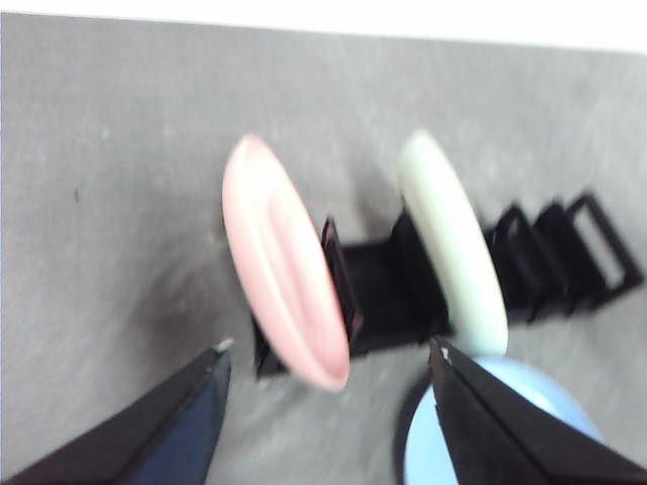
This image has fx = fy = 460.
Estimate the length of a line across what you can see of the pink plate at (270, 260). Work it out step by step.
Actual size ≈ 18.0 cm
Edges: (240, 141), (321, 386)
Apparent size = sqrt((321 - 240)^2 + (386 - 141)^2) = 258 px
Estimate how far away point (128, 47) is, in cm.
57.3
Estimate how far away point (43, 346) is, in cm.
36.9
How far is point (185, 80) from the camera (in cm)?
56.8
